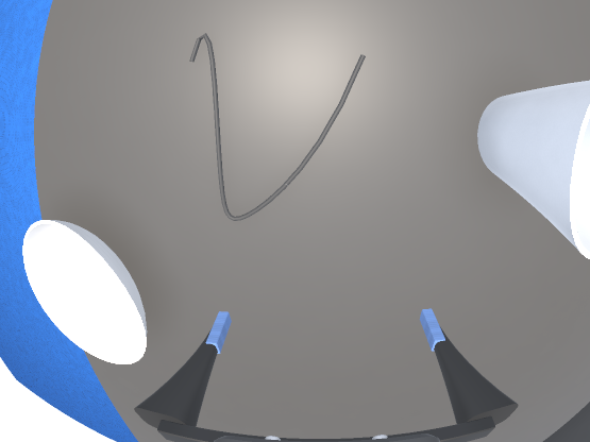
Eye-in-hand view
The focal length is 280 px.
In which direction and by how much should the end effector translate sideways to align with the bowl at (x=85, y=290) in cm? Roughly is fine. 25 centimeters to the left
In which direction and by how much should the end effector translate sideways to align with the cup at (x=550, y=150) in cm? Roughly is fine. 9 centimeters to the right
In which direction and by how much should the end effector translate sideways to align with the point at (x=519, y=341) in cm? Roughly is fine. 23 centimeters to the right
In which direction and by how much should the end effector translate sideways to align with the point at (x=423, y=168) in cm? Roughly is fine. 6 centimeters to the right
What's the remaining forward stroke to the point at (x=519, y=341) in cm? Roughly is fine. 6 centimeters
From the camera's perspective on the wrist, up or down to point at the point at (x=335, y=101)? up
